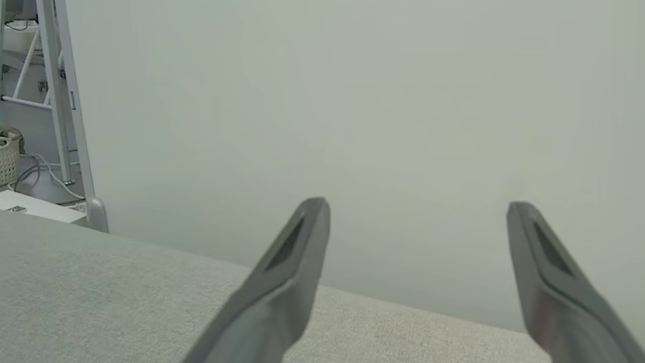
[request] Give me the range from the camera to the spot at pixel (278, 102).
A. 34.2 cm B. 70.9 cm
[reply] B.
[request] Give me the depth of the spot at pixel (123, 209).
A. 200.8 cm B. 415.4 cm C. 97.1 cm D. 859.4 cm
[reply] C.
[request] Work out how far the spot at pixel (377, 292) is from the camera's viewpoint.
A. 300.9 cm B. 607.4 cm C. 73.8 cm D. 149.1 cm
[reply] C.
